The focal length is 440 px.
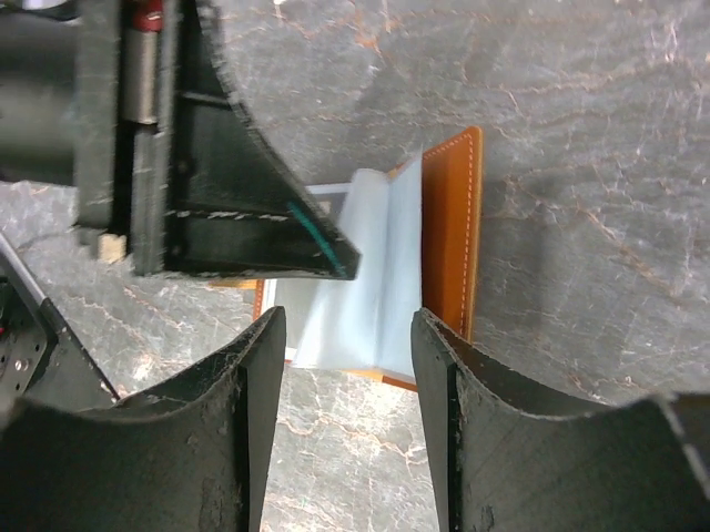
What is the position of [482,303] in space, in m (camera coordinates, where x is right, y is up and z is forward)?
(0.060, -0.017, 0.203)

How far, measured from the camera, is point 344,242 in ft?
0.585

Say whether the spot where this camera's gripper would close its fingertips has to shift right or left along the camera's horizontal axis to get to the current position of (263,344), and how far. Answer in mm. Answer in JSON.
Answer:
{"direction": "left", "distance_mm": 21}

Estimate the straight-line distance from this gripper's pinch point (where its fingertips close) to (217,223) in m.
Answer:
0.059

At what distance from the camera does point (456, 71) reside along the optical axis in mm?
229

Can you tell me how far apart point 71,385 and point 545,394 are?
1.252 feet

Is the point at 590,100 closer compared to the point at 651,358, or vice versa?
the point at 651,358

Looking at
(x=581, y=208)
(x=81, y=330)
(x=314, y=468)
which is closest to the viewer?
(x=581, y=208)

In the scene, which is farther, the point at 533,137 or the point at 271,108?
the point at 271,108

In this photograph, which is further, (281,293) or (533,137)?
(281,293)

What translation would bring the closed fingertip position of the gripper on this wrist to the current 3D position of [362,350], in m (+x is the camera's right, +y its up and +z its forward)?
(0.006, -0.018, 0.035)

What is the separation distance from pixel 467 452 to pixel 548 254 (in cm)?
13.6

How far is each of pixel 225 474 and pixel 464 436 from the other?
1.74 inches

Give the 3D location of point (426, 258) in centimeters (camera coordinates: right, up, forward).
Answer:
(3.1, 0.4, 18.2)

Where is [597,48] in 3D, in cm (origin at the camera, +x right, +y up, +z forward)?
(11.1, 10.0, 19.6)

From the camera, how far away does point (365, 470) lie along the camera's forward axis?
0.217 m

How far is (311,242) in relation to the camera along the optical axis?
173mm

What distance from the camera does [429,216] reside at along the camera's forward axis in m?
0.183

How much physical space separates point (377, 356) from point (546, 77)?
0.154 metres

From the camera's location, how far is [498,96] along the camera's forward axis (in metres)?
0.215

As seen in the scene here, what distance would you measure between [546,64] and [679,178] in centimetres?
8.0

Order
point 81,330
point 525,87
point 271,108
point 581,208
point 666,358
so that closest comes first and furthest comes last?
point 666,358, point 581,208, point 525,87, point 271,108, point 81,330

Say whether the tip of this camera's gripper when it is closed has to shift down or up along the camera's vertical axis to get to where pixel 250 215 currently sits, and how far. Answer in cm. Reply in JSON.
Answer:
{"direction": "up", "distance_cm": 3.7}

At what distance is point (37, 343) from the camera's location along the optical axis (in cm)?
36.7

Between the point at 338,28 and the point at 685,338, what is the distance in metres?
0.250

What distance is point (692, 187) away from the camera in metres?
0.170

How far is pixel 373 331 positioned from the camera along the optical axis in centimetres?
18.5
